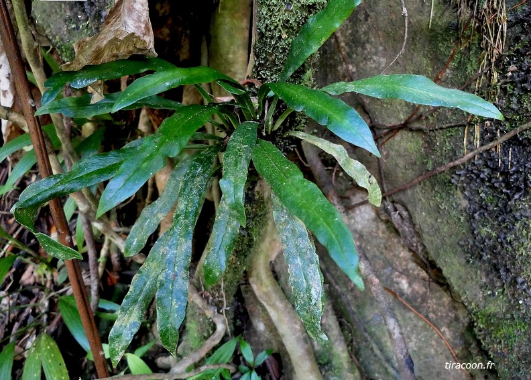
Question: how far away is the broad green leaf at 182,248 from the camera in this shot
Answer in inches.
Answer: 23.7 inches.

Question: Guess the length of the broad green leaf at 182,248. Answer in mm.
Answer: 270 millimeters.

